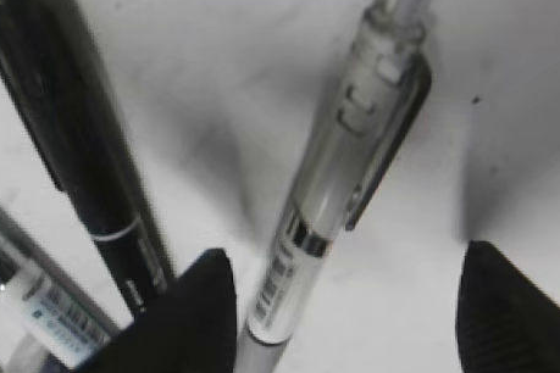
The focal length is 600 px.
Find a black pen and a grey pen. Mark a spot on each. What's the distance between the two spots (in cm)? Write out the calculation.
Black pen: at (78, 142), depth ≈ 10.9 cm
Grey pen: at (328, 190), depth ≈ 11.3 cm
Offset across the image ≈ 4.6 cm
Depth offset = 11.3 - 10.9 = 0.4 cm
Straight-line distance = √(offset across the image² + depth offset²) = √(4.6² + 0.4²) = 4.6 cm
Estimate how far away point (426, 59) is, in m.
0.105
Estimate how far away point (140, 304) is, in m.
0.138
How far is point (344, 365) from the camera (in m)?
0.164
